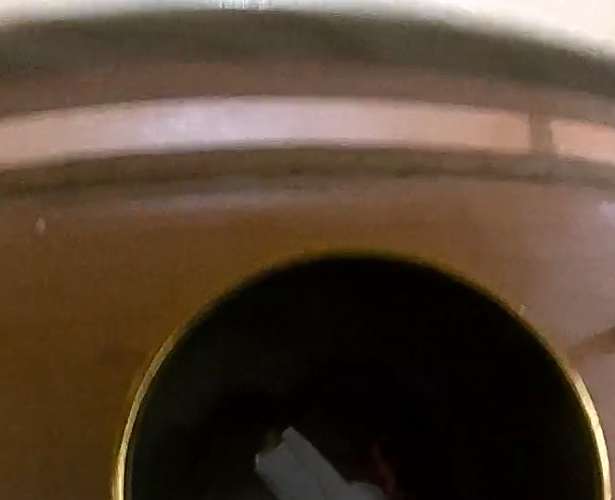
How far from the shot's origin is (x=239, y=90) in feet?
1.30

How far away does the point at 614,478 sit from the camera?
52.0cm

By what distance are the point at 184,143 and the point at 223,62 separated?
21.18 inches

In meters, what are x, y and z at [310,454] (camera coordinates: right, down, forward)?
(0.002, 0.165, 0.445)

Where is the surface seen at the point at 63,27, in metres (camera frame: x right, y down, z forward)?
(-0.045, -0.044, 0.095)

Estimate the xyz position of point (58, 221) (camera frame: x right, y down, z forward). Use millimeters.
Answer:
(-258, -38, 561)

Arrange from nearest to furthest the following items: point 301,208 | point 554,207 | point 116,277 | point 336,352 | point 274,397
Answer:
point 336,352 < point 274,397 < point 116,277 < point 301,208 < point 554,207

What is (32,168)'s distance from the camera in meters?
0.32

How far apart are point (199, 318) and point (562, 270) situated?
522 millimetres

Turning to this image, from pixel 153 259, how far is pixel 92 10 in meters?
0.48

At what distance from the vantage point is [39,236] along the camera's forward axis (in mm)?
549

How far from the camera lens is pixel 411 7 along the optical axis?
108mm

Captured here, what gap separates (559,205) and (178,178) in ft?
1.76

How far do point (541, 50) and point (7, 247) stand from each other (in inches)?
21.78

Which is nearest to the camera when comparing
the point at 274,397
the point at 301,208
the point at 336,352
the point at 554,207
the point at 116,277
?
the point at 336,352

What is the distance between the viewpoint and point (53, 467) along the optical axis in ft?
1.44

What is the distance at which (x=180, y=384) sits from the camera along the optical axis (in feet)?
0.92

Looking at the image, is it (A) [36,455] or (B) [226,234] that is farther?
(B) [226,234]

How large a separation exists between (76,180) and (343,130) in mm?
408

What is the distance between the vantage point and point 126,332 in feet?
1.69

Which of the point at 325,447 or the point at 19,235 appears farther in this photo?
the point at 19,235

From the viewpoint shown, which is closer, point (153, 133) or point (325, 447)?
point (325, 447)

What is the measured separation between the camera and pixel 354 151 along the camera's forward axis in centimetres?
36.4
